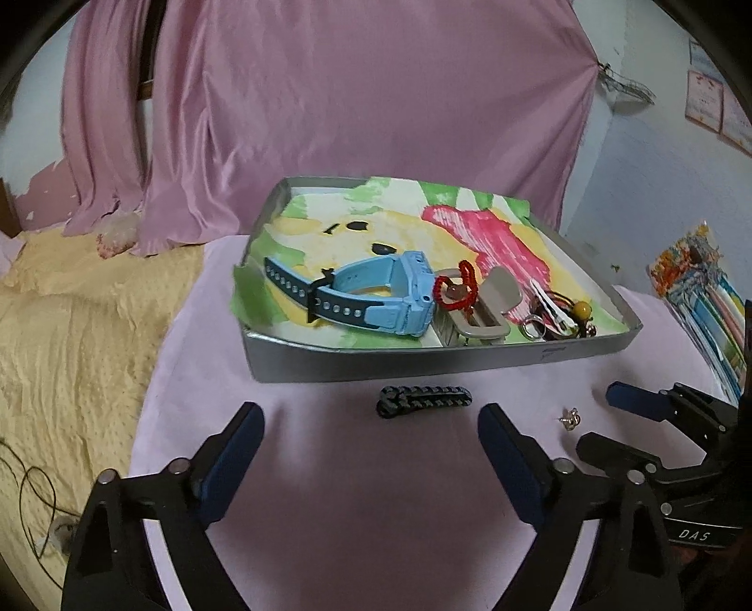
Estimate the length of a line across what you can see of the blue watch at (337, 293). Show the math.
Real span ~ 8.7 cm
Edge pixels: (284, 293), (432, 293)
Span in pixels = 432 - 284 = 148 px
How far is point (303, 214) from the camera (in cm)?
27.7
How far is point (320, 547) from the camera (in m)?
0.093
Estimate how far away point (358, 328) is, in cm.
17.7
